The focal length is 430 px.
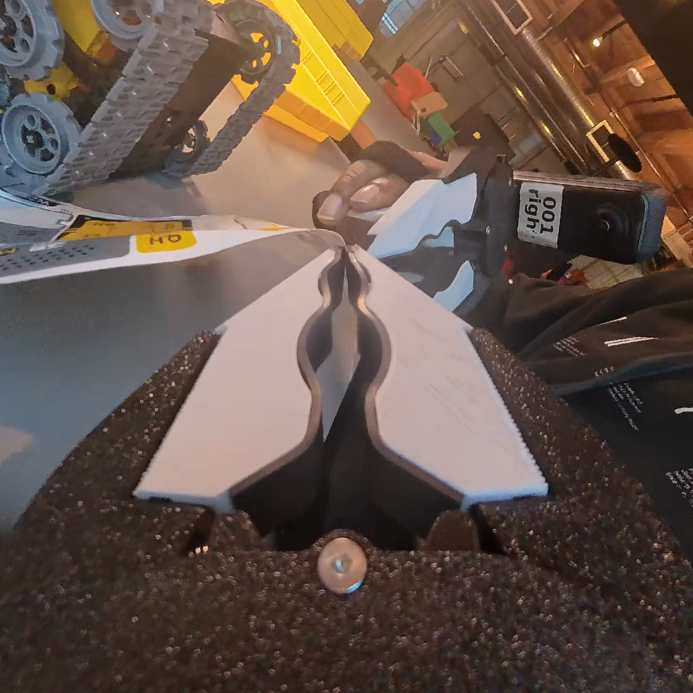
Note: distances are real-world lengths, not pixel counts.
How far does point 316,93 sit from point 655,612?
2.441 ft

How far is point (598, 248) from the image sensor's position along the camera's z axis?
0.781ft

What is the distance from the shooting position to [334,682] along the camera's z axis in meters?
0.05

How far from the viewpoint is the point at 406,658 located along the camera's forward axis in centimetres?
4.9

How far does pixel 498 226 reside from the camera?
25.6cm

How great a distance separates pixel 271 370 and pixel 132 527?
3.5 centimetres

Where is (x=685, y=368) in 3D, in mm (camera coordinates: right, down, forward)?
(217, 11, 271)

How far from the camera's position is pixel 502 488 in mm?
68

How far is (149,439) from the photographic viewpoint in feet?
0.25

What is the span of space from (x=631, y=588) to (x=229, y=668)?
0.160 feet

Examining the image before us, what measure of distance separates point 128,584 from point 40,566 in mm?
14

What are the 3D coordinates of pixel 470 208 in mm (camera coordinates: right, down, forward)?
(68, -77, 222)

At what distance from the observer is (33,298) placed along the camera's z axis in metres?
0.18

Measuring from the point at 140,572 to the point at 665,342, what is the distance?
35.0 centimetres

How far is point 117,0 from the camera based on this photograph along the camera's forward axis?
0.501 feet

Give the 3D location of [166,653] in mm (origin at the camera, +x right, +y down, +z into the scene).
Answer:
(-19, 31, 50)

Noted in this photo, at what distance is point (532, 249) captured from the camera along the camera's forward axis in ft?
5.52
